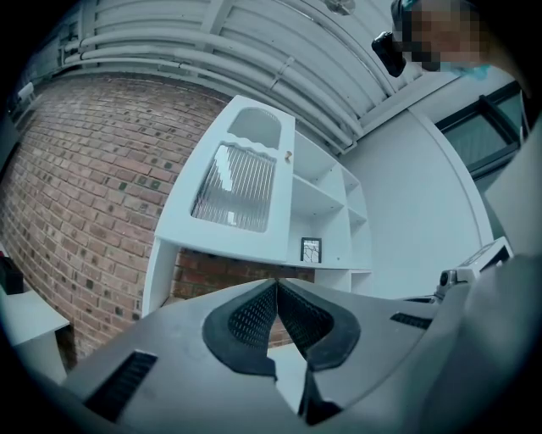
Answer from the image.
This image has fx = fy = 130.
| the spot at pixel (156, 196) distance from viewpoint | 0.447 metres. |
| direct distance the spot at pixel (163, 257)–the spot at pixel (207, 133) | 0.353 metres. |
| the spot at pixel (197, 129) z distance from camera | 0.634 metres. |
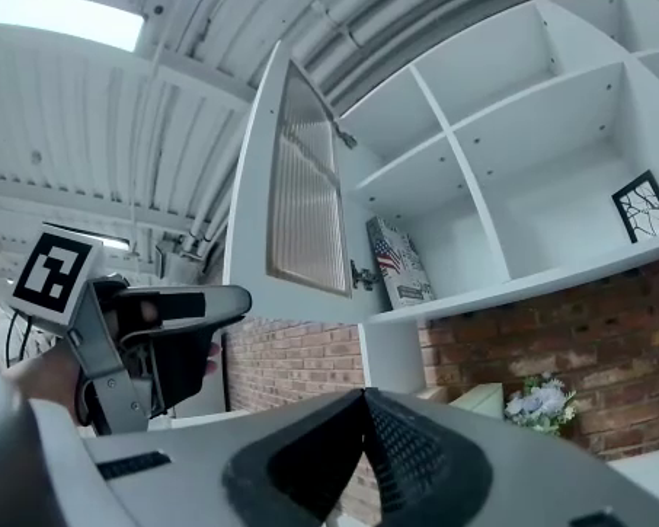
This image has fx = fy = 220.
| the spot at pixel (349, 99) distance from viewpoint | 1.183 metres. |
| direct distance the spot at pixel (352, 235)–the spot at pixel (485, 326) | 0.422 metres. |
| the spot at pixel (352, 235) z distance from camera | 0.499 metres. |
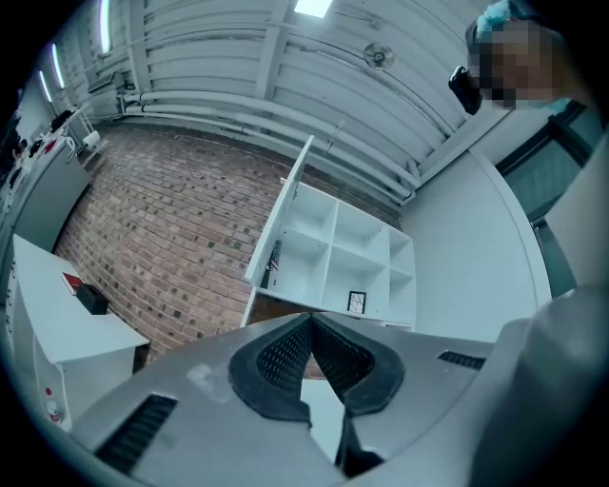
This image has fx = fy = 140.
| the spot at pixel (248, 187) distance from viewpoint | 1.046 metres. |
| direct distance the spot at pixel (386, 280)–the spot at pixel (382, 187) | 1.085 metres. |
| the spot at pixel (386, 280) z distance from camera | 0.766 metres. |
